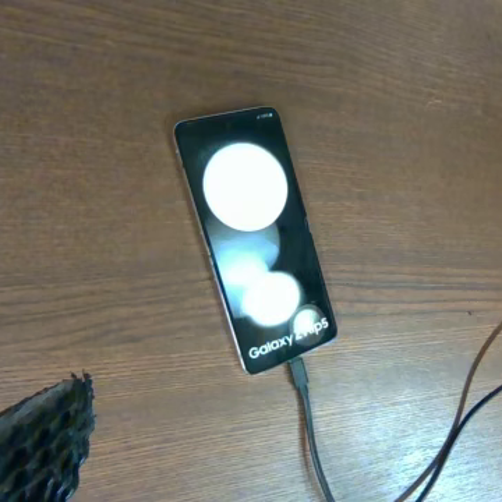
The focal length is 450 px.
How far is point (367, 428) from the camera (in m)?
0.336
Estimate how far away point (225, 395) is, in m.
0.288
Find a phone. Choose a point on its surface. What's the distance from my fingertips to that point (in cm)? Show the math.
Where the fingertips would meet: at (305, 412), depth ~ 9.5 cm
Phone: at (230, 144), depth ~ 28.6 cm
Ahead = object depth - fingertip depth = 28.6 - 9.5 = 19.1 cm
Right of the fingertips ~ -4.9 cm
Down from the fingertips ~ -10.2 cm
Distance = sqrt(ahead**2 + right**2 + down**2) = sqrt(19.1**2 + (-4.9)**2 + (-10.2)**2) = 22.2 cm
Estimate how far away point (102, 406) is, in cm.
25.6
